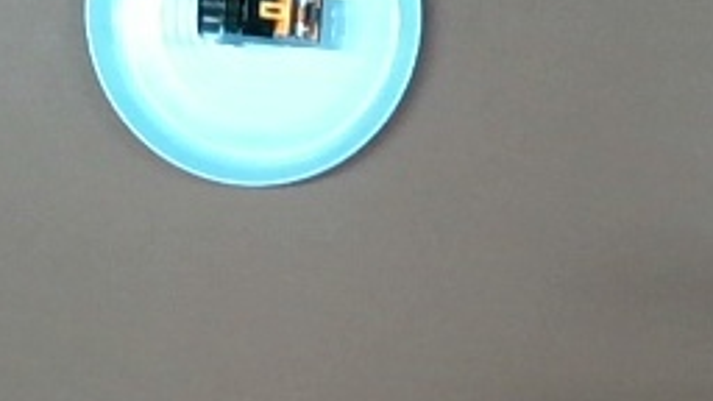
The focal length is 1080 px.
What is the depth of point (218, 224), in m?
0.628
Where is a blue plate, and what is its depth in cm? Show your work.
Pixel: (254, 115)
Endpoints: (87, 13), (419, 13)
Size in pixels = 419 - 87 = 332 px
True size: about 18.3 cm
Depth = focal length * true size / size in pixels = 1080 * 18.3 / 332 = 59.5 cm
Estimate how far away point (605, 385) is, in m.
0.638
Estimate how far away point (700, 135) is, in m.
0.613
